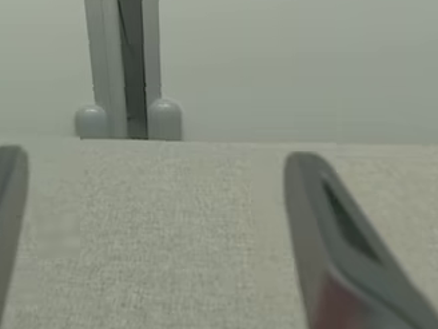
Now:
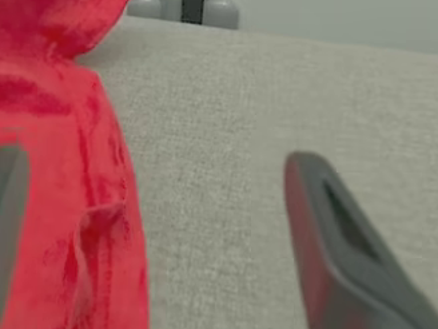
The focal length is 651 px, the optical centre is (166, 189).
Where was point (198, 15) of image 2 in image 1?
[143, 119]
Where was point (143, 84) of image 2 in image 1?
[86, 212]
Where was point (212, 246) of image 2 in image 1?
out of view
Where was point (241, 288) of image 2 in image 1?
out of view
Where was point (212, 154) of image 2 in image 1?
[152, 273]
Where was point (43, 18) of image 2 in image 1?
out of view
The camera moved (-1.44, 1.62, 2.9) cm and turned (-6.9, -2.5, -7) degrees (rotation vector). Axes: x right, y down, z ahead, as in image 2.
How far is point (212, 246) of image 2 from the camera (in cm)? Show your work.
In image 1: out of view, so can't triangulate
Depth by eye: about 21.9 cm
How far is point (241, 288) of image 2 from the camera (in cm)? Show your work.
In image 1: out of view, so can't triangulate
Depth by eye: about 20.5 cm
